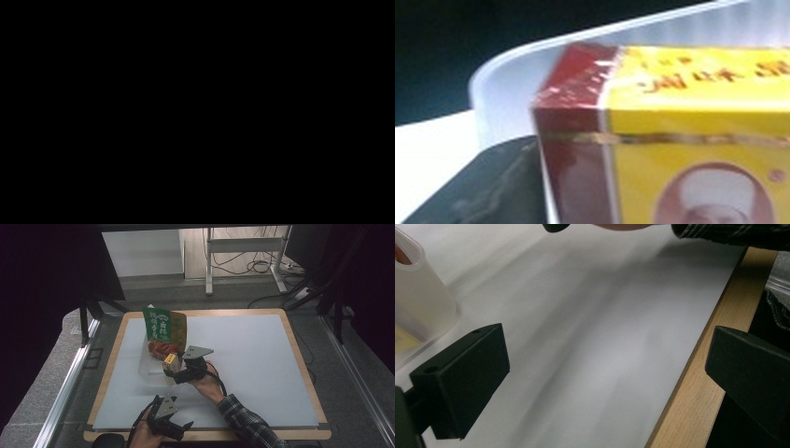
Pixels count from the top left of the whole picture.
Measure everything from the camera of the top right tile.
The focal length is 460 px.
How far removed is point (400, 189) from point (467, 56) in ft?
2.851

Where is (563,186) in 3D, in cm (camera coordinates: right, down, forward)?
(-0.4, 1.2, 7.4)

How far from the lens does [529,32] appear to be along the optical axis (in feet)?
3.697

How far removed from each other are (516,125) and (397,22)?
3.100ft

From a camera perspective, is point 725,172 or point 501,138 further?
point 501,138

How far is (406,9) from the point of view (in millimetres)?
1028

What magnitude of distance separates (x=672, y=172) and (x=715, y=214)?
0.012 meters

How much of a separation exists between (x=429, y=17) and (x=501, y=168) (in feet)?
3.405

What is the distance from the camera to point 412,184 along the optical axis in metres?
0.282

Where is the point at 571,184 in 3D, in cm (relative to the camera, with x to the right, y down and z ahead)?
(-0.3, 1.2, 7.9)

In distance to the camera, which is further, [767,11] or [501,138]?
[767,11]

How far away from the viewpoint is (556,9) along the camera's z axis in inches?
43.96

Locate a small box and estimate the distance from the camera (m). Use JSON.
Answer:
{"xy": [719, 223], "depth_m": 0.080}

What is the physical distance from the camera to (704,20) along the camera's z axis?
0.199m

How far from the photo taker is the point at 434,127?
332mm

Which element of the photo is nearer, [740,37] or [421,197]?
[740,37]

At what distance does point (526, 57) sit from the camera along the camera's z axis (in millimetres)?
187

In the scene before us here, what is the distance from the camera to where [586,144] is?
0.071 m
